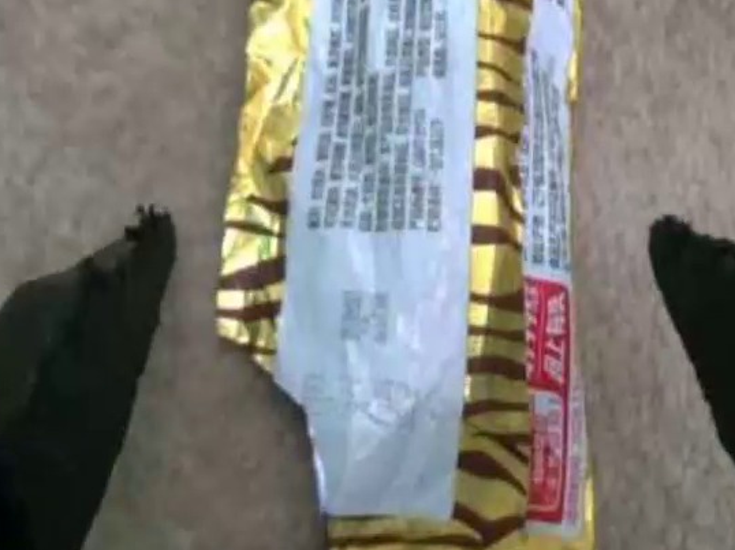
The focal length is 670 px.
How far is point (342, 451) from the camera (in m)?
0.117
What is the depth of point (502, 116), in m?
0.131
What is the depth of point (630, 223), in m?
0.143
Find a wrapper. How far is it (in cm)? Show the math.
Location: (413, 71)
Edge pixels: (226, 214), (568, 204)
Size in the image = √((568 - 226)² + (214 - 204)²) = 342 px
True size ≈ 6.8 cm
Distance from the camera = focal length · true size / size in the image = 670 · 6.8 / 342 = 13.3 cm
